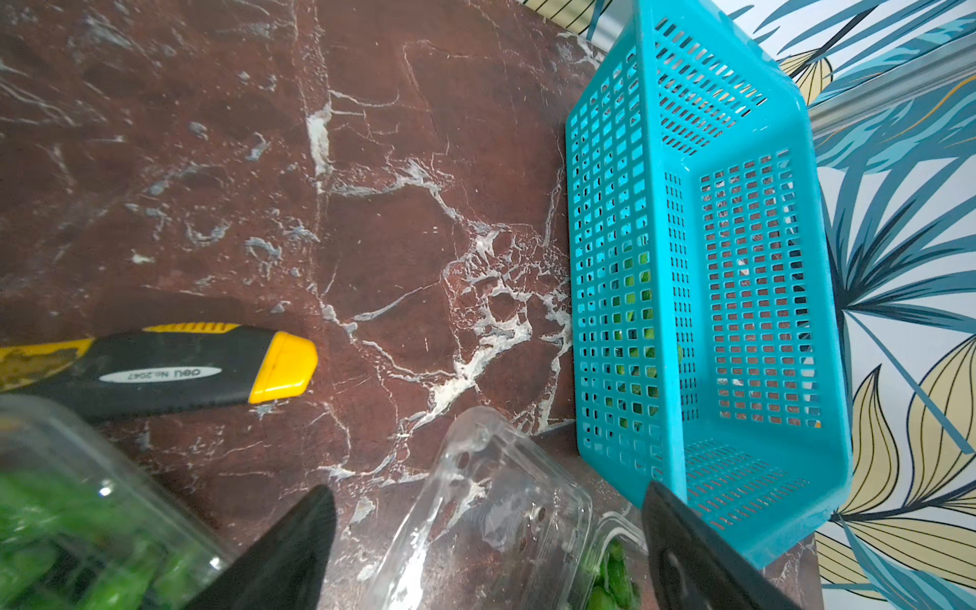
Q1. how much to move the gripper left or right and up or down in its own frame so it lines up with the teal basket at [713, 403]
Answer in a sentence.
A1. Move 246 mm right and 169 mm down.

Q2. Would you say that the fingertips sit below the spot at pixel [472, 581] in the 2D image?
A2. No.

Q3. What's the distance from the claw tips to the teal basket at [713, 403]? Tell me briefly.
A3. 373 mm, roughly.

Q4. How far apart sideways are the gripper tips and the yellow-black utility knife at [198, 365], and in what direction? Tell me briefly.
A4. From here, 125 mm left.

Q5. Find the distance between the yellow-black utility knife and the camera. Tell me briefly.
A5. Estimated at 148 mm.

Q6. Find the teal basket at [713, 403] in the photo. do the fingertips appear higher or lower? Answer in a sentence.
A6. The fingertips are lower in the photo.

